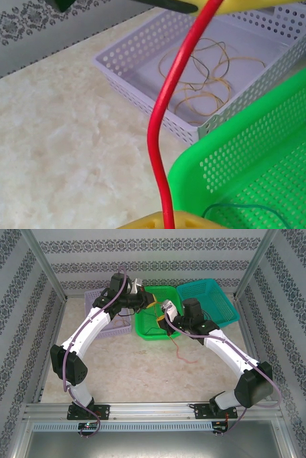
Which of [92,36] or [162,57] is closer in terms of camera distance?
[162,57]

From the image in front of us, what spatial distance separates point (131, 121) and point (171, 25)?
0.23m

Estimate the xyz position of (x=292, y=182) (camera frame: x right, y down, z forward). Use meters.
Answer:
(0.189, 0.092, 0.338)

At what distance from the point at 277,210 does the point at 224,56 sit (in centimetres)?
32.0

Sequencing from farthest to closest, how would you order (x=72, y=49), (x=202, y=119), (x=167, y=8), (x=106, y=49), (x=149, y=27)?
(x=72, y=49) > (x=149, y=27) > (x=106, y=49) > (x=202, y=119) > (x=167, y=8)

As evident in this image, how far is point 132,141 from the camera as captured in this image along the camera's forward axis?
44.0cm

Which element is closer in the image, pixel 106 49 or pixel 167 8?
pixel 167 8

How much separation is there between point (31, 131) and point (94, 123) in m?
0.12

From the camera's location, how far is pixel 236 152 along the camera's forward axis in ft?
1.06

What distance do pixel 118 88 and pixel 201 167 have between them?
23.7cm

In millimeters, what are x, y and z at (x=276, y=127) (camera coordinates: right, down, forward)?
(168, 17, 345)

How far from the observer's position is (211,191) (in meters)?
0.33

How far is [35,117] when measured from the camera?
0.52 m

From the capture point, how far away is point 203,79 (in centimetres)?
49.8

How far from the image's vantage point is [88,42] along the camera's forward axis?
66.2cm

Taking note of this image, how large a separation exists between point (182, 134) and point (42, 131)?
26.9 cm

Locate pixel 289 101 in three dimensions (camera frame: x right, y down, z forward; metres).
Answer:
(0.178, -0.018, 0.333)

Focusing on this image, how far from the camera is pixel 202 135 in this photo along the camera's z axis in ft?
1.14

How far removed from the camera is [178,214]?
0.09 m

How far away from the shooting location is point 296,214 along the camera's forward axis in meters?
0.31

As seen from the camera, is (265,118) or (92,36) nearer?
(265,118)

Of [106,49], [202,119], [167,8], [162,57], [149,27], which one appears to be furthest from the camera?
[162,57]

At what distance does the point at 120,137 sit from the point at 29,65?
40.7 cm
